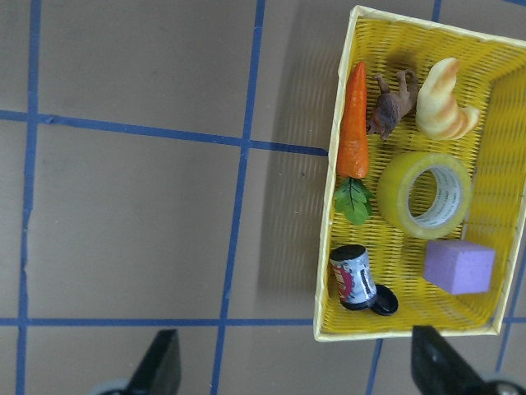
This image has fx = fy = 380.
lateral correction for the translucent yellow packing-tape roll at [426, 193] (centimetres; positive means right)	21.5
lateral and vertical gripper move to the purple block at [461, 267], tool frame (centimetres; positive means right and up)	24.2, -7.0
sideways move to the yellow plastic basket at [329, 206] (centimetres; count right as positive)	6.2
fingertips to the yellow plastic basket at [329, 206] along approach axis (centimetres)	28.2
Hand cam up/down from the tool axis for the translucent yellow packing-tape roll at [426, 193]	up
